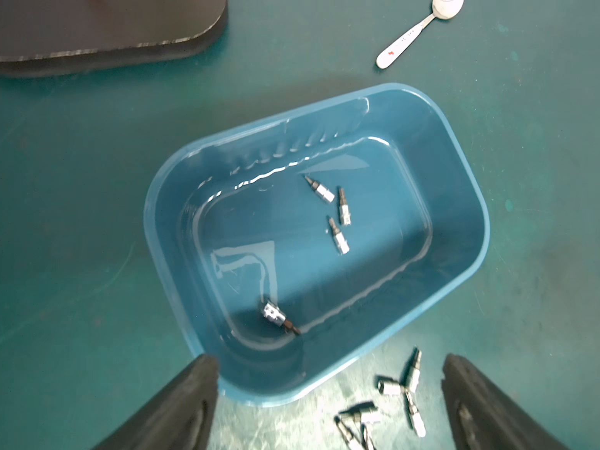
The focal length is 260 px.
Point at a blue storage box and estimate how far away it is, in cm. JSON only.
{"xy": [239, 235], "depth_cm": 22.1}
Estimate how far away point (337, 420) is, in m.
0.223
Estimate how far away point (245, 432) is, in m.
0.202
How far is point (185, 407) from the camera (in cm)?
7.7
